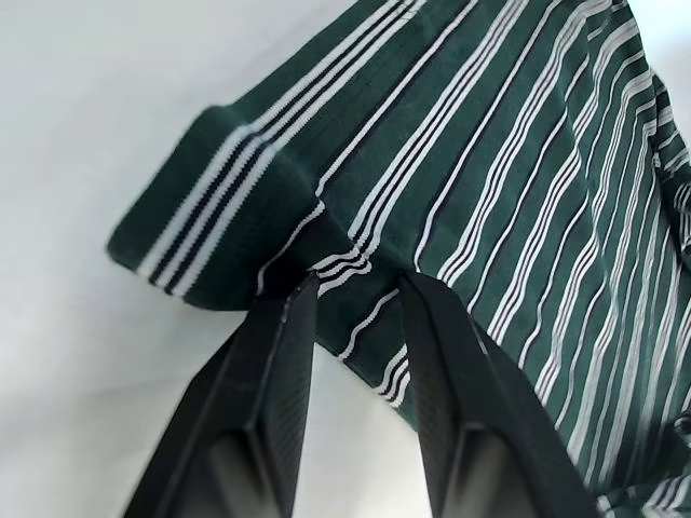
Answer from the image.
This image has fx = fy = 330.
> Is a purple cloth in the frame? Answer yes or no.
no
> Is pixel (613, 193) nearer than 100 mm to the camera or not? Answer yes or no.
no
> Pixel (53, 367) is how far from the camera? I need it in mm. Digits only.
73
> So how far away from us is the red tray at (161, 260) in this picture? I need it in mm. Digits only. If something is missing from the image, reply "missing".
missing
